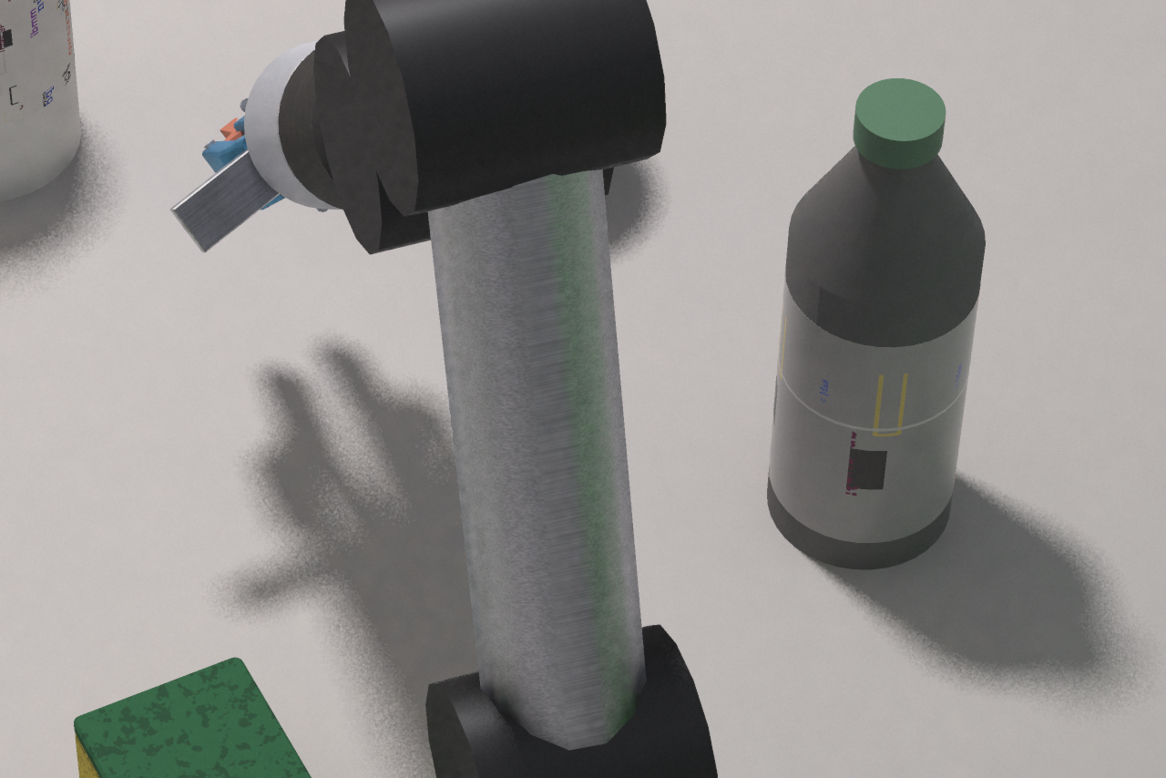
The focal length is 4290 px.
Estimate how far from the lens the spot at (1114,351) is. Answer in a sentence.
The spot at (1114,351) appears at a camera distance of 1.62 metres.
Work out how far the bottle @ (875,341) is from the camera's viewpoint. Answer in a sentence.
Looking through the camera, the bottle @ (875,341) is about 1.46 metres away.
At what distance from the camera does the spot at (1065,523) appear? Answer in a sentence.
The picture puts the spot at (1065,523) at a depth of 1.56 metres.
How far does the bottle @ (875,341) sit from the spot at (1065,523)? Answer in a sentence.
The spot at (1065,523) and the bottle @ (875,341) sit about 0.15 metres from each other.
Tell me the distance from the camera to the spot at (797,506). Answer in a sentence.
The camera depth at the spot at (797,506) is 1.53 metres.
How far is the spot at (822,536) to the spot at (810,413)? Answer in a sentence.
distance from the spot at (822,536) to the spot at (810,413) is roughly 0.06 metres
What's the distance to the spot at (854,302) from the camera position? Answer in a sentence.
Measured from the camera, the spot at (854,302) is 1.44 metres away.
